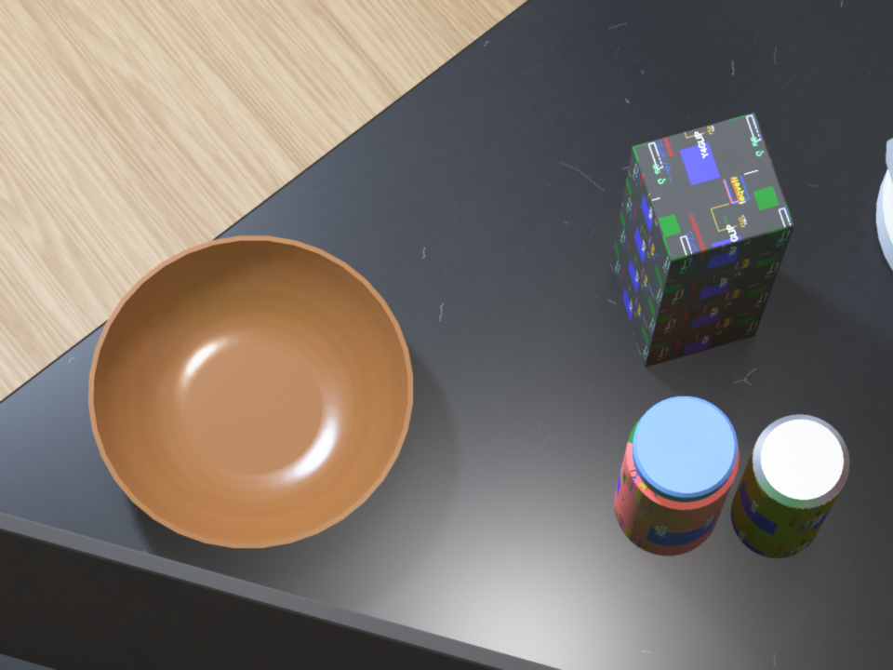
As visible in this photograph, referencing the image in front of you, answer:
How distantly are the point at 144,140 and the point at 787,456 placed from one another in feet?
3.824

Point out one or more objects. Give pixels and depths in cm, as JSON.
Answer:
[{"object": "bowl", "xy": [250, 392], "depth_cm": 175.0}, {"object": "box", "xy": [699, 238], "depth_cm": 156.7}]

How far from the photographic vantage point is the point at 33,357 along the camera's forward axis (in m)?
2.590

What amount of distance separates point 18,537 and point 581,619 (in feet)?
1.699

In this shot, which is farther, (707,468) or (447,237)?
(447,237)

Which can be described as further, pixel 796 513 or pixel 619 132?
pixel 619 132

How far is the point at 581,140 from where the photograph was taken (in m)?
1.801

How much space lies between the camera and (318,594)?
5.639 feet

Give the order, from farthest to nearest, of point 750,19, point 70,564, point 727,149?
point 750,19, point 727,149, point 70,564

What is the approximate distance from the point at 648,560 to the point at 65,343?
98.9 centimetres

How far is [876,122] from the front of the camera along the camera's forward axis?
1806mm

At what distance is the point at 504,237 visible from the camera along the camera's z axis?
1783 millimetres

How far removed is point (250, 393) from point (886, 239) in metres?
0.391

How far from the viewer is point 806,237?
178.4cm

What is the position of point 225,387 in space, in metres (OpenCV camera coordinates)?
(-0.132, 0.031, 1.751)

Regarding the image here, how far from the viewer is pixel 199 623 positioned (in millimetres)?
1354

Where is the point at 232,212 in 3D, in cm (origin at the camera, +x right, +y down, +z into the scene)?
(-19.2, -10.9, 263.0)

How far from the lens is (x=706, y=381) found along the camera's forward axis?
5.765 ft
